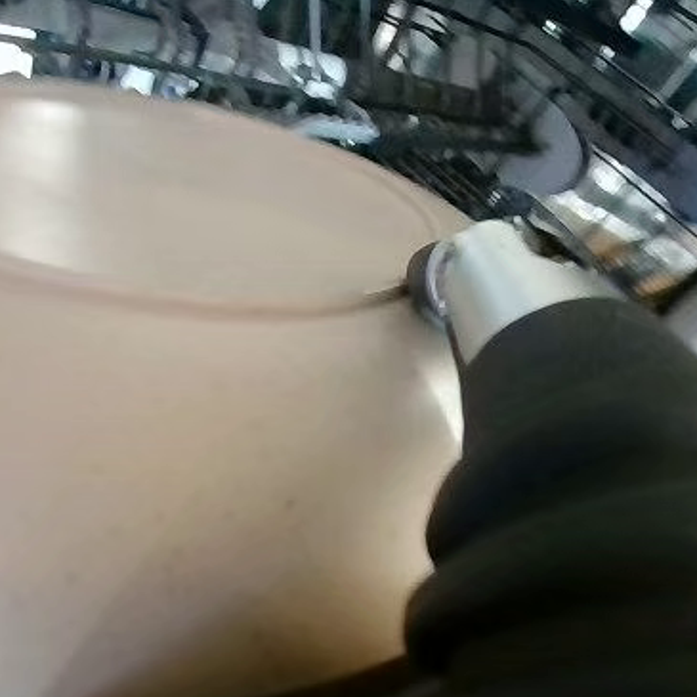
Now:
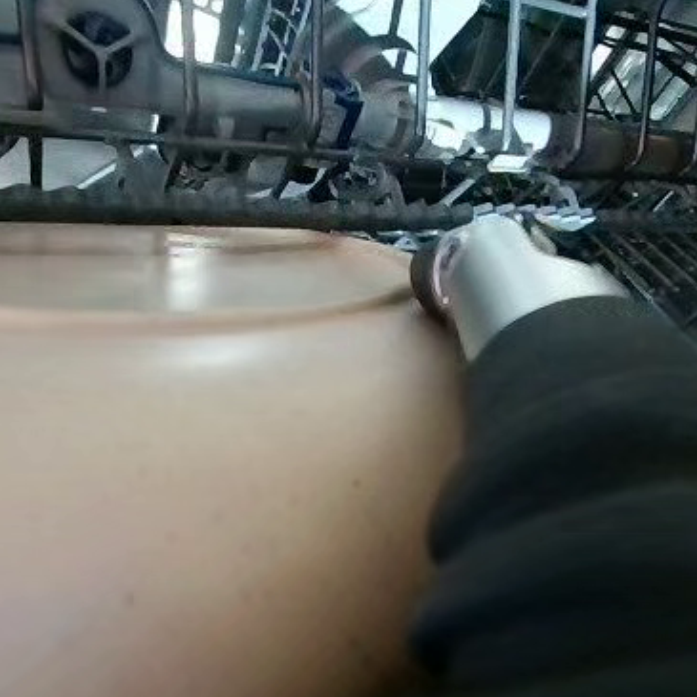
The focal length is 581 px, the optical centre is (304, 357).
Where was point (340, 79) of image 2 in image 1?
[189, 14]
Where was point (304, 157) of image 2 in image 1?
[168, 70]
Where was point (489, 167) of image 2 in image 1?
[307, 93]
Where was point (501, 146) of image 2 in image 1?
[312, 77]
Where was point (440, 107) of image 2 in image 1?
[267, 45]
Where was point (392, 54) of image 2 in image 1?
out of view
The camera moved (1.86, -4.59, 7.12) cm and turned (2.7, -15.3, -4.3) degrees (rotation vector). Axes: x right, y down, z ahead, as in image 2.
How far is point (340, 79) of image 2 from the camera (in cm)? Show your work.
Match in image 1: (189, 14)
Lens distortion: small
With the camera's turn undone = (189, 14) rotated by (-2.7, 15.3, 4.3) degrees = (371, 52)
Shift in x = 371 - 340 = 31 px
Pixels from centre = 371 - 304 = 67 px
Depth = (focal length × move right - pixels from centre × move ahead) / shift = (581 × 1.86 - 67 × 7.12) / 31 = (1080.66 - 477.04) / 31 = 603.62 / 31 = 19.5 cm
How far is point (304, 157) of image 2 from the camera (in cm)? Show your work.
Match in image 1: (168, 70)
Lens distortion: small
With the camera's turn undone = (168, 70) rotated by (-2.7, 15.3, 4.3) degrees = (346, 106)
Shift in y = 106 - 157 = -51 px
Pixels from centre = 106 - 357 = -251 px
Depth = (focal length × move down - pixels from centre × move ahead) / shift = (581 × (-4.59) - (-251) × 7.12) / (-51) = (-2666.79 - (-1787.12)) / (-51) = -879.67 / (-51) = 17.2 cm
